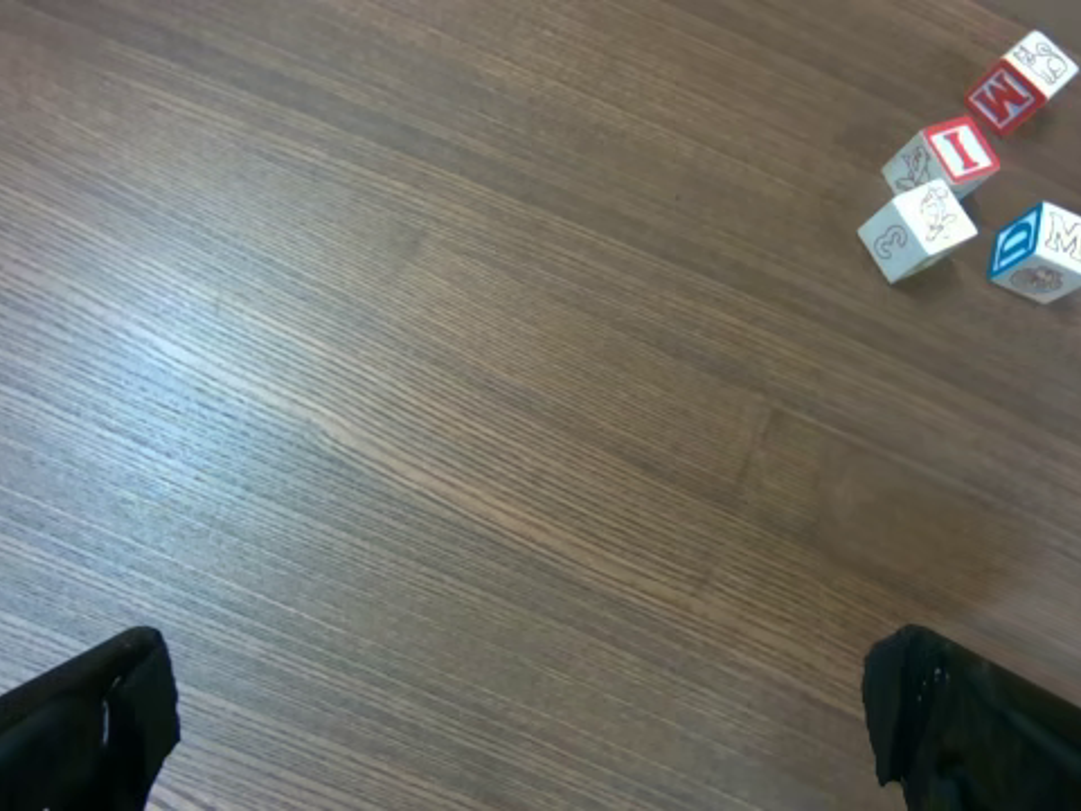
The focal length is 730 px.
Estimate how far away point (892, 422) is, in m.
0.32
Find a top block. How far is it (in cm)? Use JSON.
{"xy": [1034, 70], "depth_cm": 35.3}
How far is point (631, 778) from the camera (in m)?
0.26
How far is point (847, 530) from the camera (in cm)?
30.0
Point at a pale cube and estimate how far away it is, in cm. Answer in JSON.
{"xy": [919, 226], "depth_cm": 31.5}
